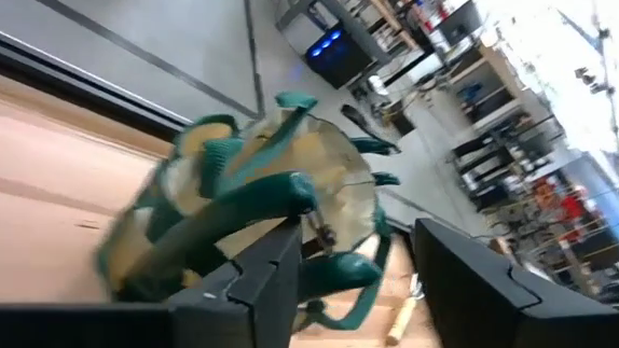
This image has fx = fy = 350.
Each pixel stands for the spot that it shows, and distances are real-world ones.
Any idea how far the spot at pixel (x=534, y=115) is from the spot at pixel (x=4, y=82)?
Estimated: 5.17 metres.
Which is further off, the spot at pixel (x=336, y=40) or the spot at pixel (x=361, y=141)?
The spot at pixel (x=336, y=40) is deeper.
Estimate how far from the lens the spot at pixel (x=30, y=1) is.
Estimated at 1.41 metres.
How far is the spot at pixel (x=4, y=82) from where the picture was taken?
About 0.27 metres from the camera.
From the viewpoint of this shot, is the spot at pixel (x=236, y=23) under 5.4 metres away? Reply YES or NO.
YES
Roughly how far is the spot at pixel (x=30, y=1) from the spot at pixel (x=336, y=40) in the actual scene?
Roughly 2.36 metres.
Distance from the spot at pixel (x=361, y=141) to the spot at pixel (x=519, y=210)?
Around 5.05 metres.
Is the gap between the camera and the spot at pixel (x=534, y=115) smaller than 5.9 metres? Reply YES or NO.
YES
